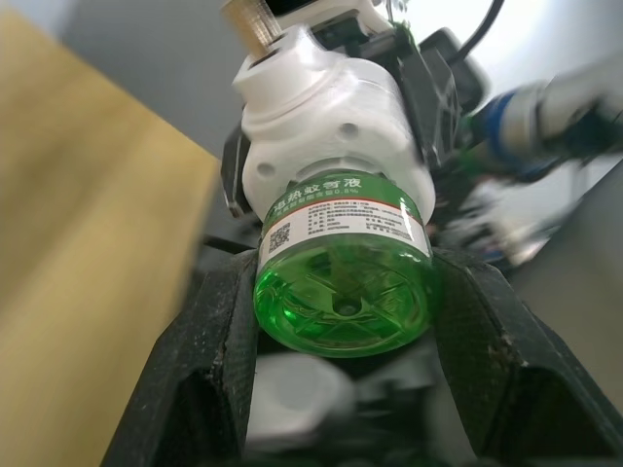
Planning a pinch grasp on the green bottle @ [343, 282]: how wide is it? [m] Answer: 0.036
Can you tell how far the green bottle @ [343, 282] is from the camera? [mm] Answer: 83
